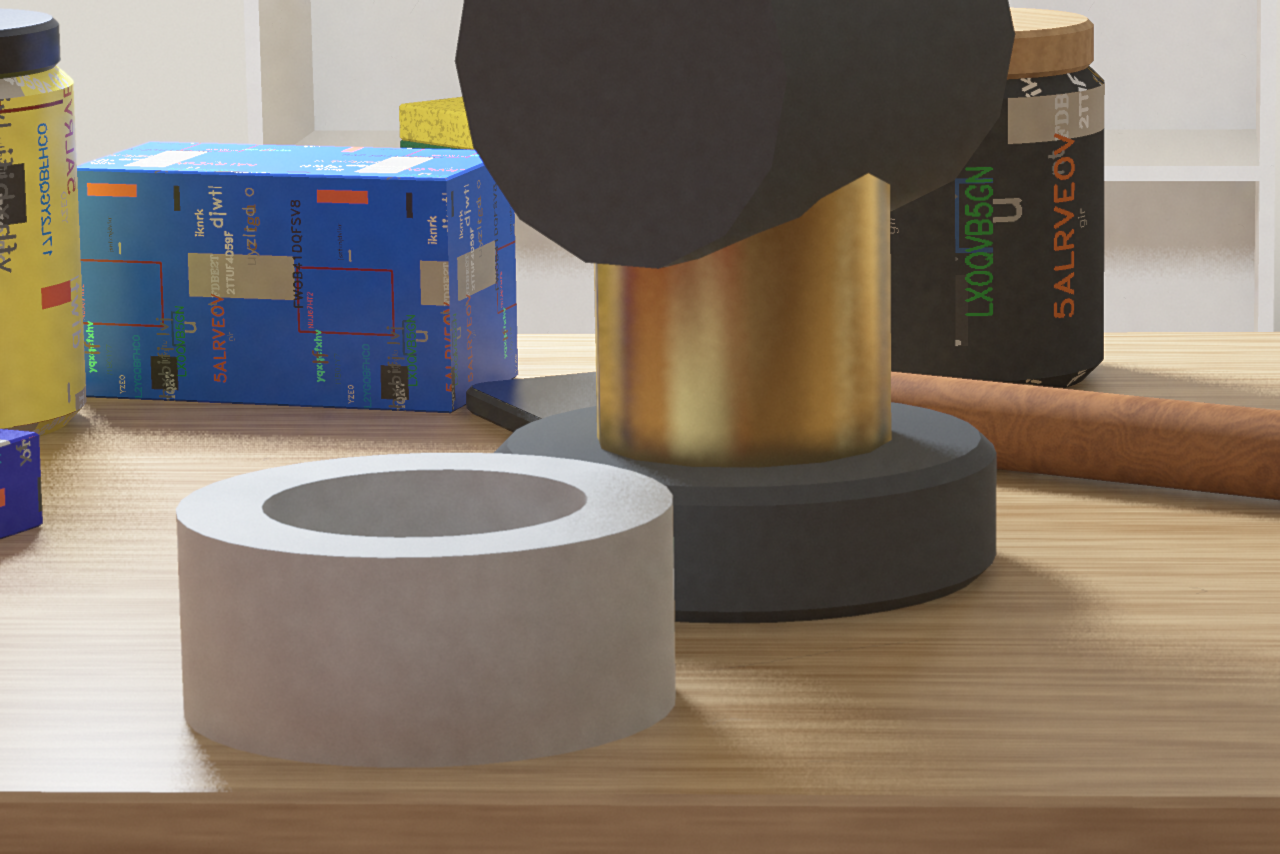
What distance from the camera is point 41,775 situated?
1.019 m

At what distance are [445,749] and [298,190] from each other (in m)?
0.437

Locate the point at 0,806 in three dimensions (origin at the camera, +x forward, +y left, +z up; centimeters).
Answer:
(100.6, 14.0, -8.3)

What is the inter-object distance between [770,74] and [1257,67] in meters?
2.205

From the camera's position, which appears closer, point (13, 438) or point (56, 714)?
point (56, 714)

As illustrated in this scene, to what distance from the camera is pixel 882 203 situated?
1.179 m

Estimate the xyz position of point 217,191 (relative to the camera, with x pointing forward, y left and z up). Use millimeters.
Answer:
(1436, 132, 74)

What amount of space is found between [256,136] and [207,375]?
5.876ft

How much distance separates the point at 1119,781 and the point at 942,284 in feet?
1.457

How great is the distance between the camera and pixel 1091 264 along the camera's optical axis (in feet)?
4.742

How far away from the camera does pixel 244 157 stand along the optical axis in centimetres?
146.7

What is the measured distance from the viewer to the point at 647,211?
114.1 centimetres

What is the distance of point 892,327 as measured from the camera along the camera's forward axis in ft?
4.715

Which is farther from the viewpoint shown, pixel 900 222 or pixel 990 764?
pixel 900 222

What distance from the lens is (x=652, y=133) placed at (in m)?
1.136

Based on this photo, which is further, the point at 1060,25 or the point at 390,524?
the point at 1060,25

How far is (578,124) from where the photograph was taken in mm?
1149

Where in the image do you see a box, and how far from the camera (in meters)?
[296,276], 1.433 meters
